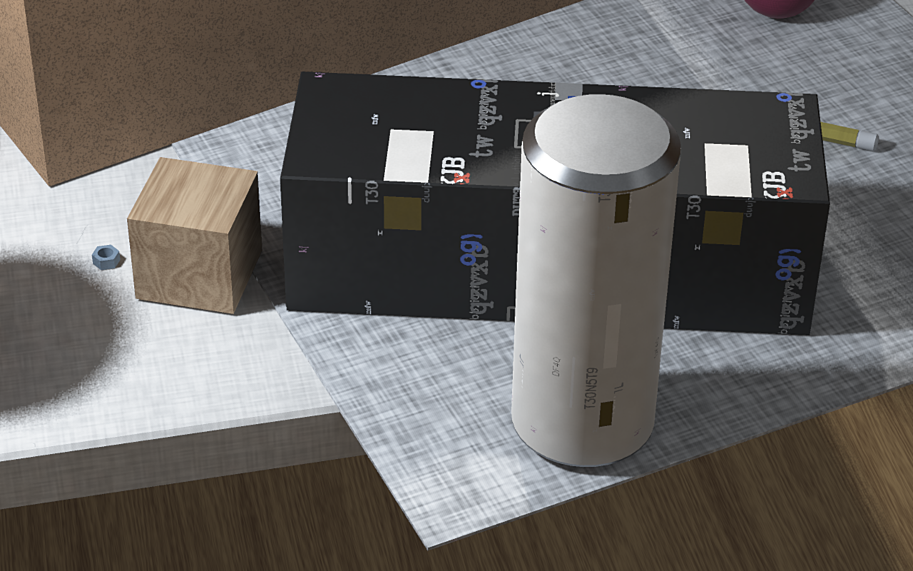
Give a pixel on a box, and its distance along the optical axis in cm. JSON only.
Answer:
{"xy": [447, 198], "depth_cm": 82.5}

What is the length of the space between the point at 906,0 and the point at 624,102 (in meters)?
0.346

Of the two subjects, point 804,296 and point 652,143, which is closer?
point 652,143

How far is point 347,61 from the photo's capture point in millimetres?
979

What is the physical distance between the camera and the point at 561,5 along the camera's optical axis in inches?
40.70

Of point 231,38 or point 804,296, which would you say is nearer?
point 804,296

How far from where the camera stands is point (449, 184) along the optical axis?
82.1cm

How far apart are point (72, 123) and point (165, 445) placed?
16.6cm

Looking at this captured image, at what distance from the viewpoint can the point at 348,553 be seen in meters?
1.820

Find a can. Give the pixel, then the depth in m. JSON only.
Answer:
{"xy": [592, 277], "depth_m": 0.739}

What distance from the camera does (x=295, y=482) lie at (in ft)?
6.176

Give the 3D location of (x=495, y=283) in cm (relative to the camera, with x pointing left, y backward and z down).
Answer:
(-1.5, -85.1, -0.1)

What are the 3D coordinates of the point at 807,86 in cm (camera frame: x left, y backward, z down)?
(-15.8, -98.8, -8.9)

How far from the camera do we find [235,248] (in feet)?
2.796

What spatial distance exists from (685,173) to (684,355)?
0.072 m

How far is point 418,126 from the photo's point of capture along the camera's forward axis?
849 mm

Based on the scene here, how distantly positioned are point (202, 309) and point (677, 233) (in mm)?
190

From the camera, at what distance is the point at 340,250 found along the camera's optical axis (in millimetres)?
844

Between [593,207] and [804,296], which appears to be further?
[804,296]
